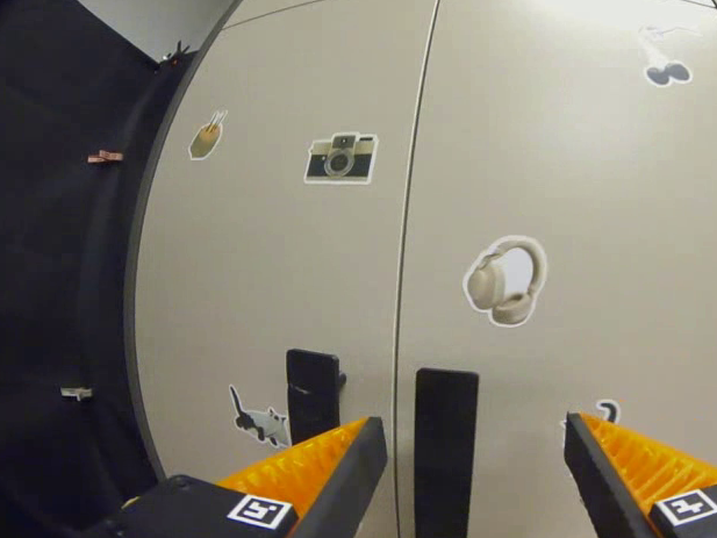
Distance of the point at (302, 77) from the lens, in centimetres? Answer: 25.6 cm, roughly.
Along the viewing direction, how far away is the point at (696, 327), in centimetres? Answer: Its depth is about 13.2 cm.
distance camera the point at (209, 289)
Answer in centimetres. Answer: I'd estimate 26.3 cm.
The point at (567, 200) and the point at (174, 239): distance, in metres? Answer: Roughly 0.293 m in a straight line.
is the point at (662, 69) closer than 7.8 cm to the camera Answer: no
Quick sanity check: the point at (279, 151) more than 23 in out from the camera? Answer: no
